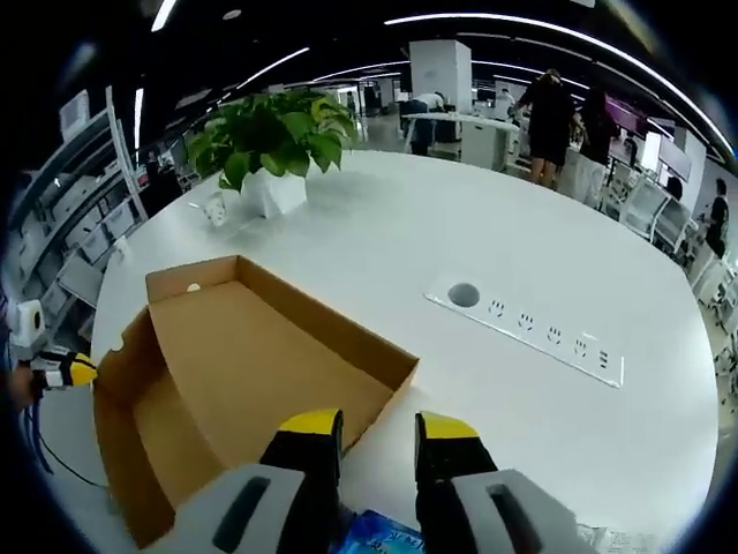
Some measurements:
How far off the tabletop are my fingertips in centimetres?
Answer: 9.1 cm.
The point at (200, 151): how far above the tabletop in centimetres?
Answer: 21.6 cm.
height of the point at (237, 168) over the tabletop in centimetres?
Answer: 15.8 cm.
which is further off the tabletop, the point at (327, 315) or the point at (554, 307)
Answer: The point at (327, 315).
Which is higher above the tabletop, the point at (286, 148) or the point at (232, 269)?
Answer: The point at (286, 148).
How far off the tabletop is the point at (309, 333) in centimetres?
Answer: 1.7 cm.
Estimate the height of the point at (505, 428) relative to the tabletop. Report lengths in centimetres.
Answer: 0.0 cm.
